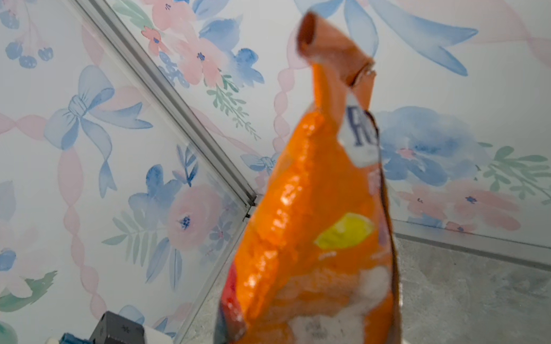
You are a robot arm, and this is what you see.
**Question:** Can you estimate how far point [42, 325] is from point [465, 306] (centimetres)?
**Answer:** 61cm

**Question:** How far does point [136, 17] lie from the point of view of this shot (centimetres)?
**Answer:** It's roughly 54cm from the lens.

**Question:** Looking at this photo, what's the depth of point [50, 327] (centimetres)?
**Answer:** It's about 53cm away.

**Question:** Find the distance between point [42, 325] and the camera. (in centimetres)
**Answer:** I'd say 52cm.

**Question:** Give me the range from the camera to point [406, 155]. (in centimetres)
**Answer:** Maybe 51cm.

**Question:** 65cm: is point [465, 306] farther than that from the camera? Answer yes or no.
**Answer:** no

